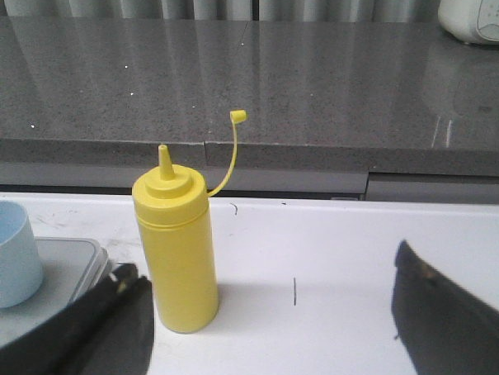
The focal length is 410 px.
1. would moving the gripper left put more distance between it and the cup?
no
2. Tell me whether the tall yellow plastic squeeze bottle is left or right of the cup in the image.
right
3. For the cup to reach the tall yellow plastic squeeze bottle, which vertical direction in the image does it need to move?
up
